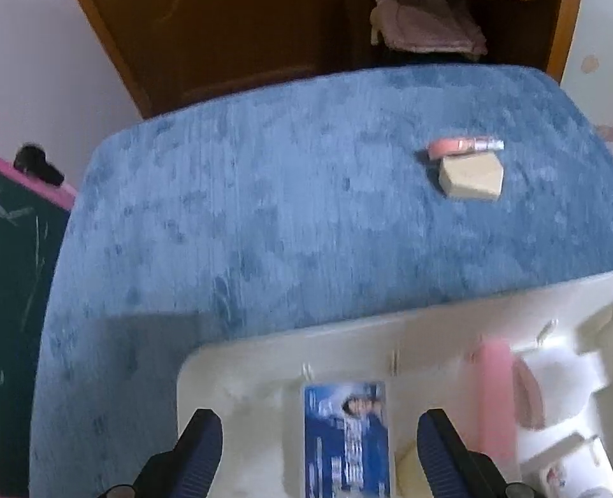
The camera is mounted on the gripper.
Q1. Work out whether the point at (558, 163) or the point at (540, 83) is the more distant one.
A1. I think the point at (540, 83).

Q2. Depth of the point at (571, 493) from the viewer? (Unit: centimetres)
A2. About 16.7 cm.

Q3. Check if the point at (556, 298) is closer to camera than the point at (157, 127).
A3. Yep

Q4. Tell which is farther away: the point at (158, 155) or the point at (570, 451).
A4. The more distant is the point at (158, 155).

Q5. Could you work out the distance between the point at (158, 155) and the point at (570, 451)? (Unit: centimetres)
A5. Close to 49.4 cm.

